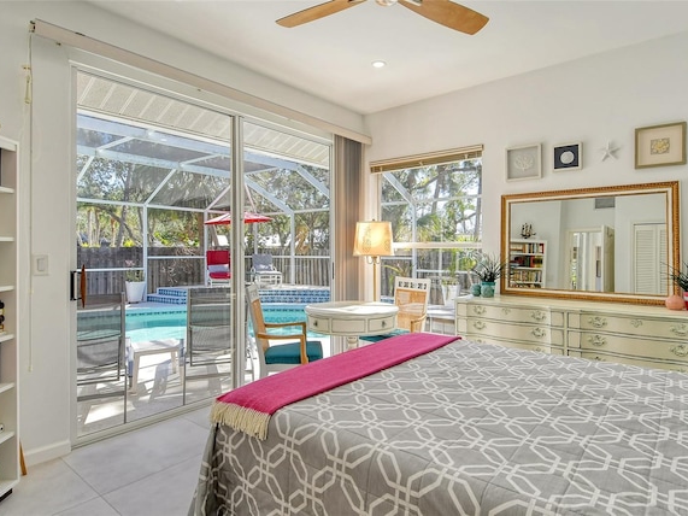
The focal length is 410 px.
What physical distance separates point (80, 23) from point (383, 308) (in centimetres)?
286

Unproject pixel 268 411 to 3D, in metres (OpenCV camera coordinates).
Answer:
(-0.26, 0.53, 1.44)

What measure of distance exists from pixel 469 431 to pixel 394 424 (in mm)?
227

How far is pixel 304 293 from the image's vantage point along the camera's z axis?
425 cm

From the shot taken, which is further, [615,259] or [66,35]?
[615,259]

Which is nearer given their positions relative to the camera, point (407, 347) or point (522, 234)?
point (407, 347)

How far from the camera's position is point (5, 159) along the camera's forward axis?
2122 mm

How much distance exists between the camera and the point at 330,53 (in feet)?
10.5

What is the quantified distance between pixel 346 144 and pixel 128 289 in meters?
2.61

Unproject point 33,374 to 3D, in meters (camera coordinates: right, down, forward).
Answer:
(-1.80, 0.67, 2.43)

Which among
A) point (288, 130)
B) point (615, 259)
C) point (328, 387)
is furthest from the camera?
point (288, 130)

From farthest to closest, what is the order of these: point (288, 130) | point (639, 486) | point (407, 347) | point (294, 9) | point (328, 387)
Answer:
1. point (288, 130)
2. point (294, 9)
3. point (407, 347)
4. point (328, 387)
5. point (639, 486)

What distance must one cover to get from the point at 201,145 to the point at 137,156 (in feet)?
1.67

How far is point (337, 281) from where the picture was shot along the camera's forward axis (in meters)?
4.36

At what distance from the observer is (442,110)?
4075 millimetres

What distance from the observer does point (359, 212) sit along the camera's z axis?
4595 mm

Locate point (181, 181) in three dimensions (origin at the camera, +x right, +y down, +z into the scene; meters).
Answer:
(-1.28, -0.60, 3.27)

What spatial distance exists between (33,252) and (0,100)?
851 millimetres

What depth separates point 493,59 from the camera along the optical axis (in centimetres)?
329

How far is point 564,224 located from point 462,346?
1766mm

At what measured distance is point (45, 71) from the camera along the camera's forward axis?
2457mm

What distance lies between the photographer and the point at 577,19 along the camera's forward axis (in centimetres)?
272

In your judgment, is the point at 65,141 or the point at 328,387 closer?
the point at 328,387
